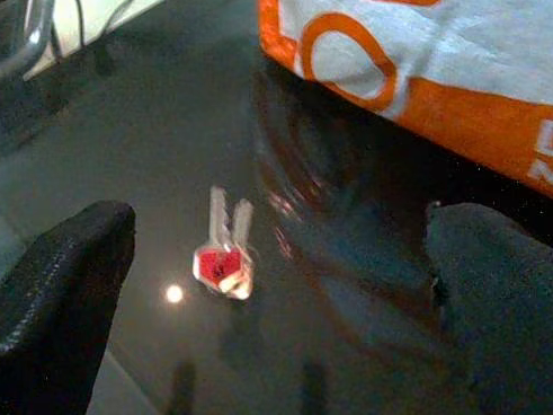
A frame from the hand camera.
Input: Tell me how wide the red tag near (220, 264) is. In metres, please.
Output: 0.018 metres.
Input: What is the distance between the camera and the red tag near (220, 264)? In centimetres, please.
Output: 20.4 centimetres.
